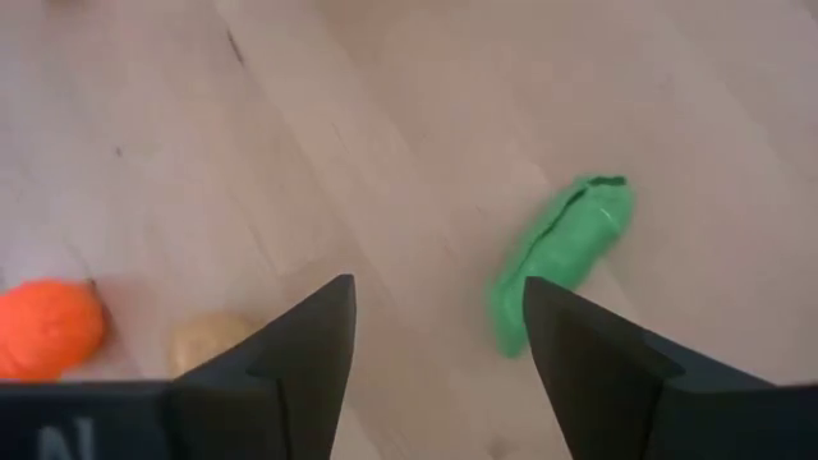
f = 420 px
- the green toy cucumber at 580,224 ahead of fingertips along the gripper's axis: 7 cm.
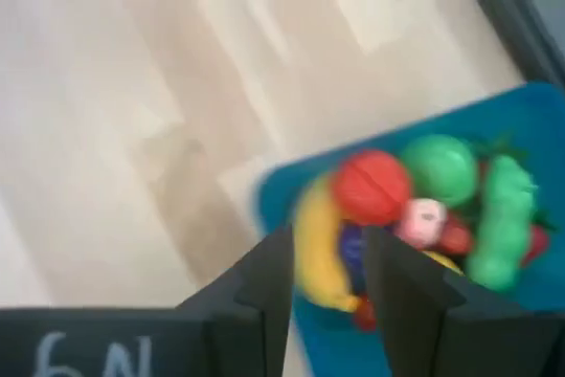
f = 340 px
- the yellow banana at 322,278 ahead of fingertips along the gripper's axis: 8 cm.
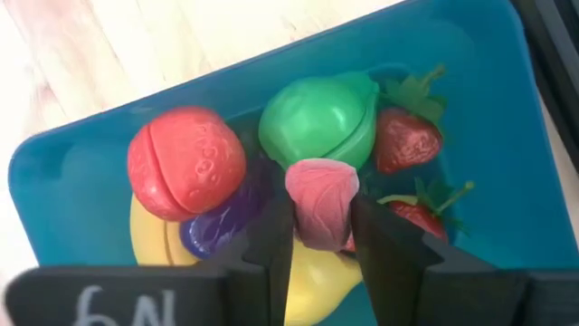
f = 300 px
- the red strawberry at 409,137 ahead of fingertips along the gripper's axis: 3 cm.
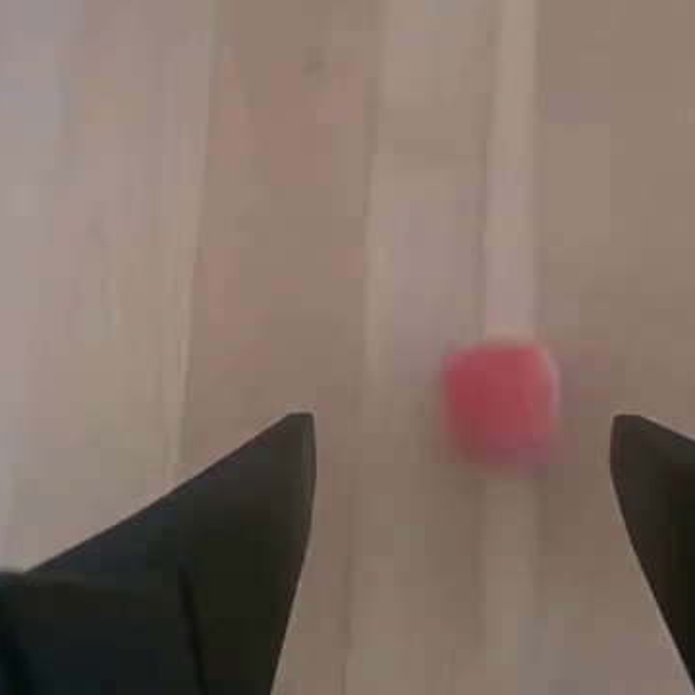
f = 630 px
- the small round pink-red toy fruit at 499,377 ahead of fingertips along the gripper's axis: 5 cm.
